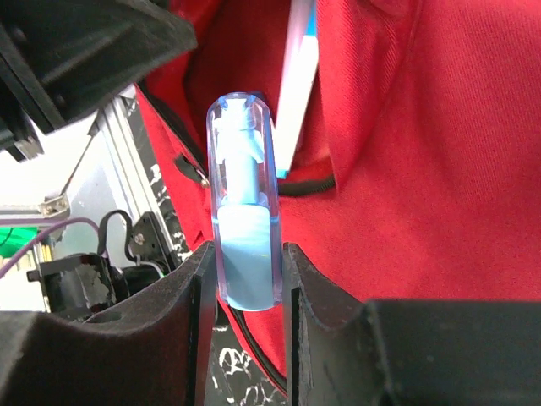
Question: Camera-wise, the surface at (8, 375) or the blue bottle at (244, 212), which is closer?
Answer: the surface at (8, 375)

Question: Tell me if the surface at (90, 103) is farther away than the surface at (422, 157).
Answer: no

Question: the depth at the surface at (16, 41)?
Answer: 13.5 centimetres

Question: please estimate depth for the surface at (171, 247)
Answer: 47.0 centimetres

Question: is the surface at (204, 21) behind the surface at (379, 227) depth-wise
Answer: yes

